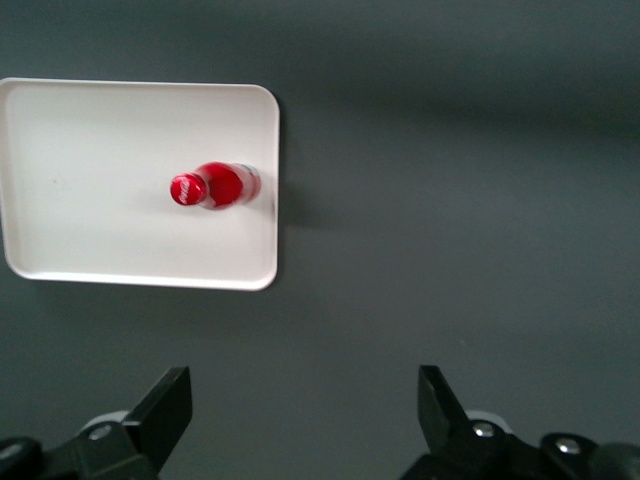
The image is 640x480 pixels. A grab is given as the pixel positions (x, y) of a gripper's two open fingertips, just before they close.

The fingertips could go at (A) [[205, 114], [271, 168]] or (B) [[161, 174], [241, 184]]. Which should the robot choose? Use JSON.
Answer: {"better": "B", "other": "misses"}

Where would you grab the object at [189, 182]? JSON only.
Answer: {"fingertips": [[208, 158], [213, 218]]}

